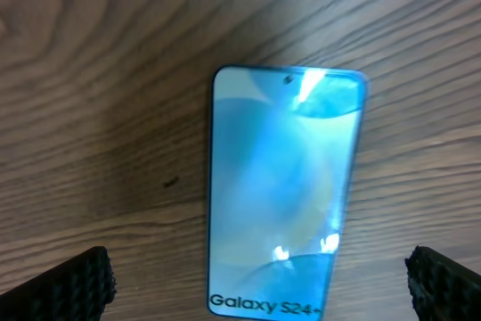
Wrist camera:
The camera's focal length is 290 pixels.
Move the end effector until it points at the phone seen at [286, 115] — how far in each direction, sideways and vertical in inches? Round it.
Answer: Right: 1 inch, then up: 1 inch
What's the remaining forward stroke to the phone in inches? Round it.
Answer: ~3 inches
